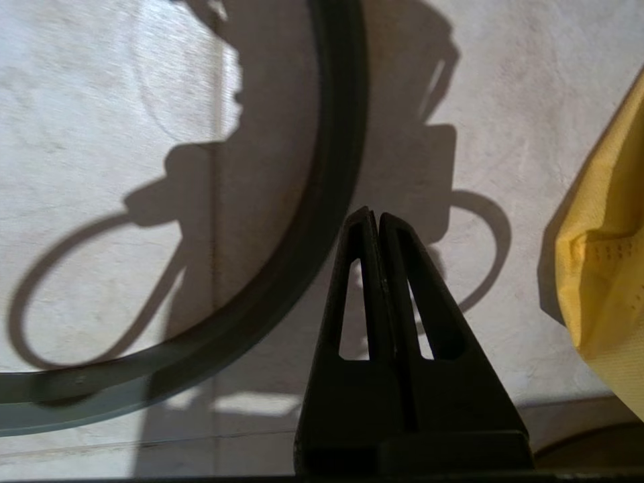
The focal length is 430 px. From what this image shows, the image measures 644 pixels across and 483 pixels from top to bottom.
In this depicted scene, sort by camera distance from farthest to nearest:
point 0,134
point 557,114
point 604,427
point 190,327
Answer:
1. point 604,427
2. point 190,327
3. point 557,114
4. point 0,134

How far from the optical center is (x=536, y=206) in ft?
0.621

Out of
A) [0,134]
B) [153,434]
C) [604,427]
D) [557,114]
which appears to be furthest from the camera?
[604,427]

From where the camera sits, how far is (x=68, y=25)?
12.9cm

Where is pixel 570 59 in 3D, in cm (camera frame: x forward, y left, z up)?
(15.9, -9.5, 7.0)

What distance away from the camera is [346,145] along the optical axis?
16.0 centimetres

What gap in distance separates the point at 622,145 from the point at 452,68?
8.4cm

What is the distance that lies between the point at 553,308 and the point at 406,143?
0.129m

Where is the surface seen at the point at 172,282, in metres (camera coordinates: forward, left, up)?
(0.179, 0.059, -0.016)

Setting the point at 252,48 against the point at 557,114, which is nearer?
the point at 252,48

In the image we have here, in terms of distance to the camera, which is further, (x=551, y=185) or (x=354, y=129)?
(x=551, y=185)

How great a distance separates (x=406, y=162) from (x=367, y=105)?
28 millimetres

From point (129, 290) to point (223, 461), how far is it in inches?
4.89

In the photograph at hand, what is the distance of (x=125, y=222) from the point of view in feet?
0.530

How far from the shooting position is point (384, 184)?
17.3 centimetres

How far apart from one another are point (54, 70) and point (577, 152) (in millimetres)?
195

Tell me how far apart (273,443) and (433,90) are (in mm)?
199

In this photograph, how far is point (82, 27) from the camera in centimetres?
13.0

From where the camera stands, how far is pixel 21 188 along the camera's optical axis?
0.149 m

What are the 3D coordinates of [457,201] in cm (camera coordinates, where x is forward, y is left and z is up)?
(18.1, -5.8, 1.7)

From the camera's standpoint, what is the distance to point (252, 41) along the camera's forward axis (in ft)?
0.462

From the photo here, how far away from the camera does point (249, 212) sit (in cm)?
17.1

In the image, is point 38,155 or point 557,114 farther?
point 557,114
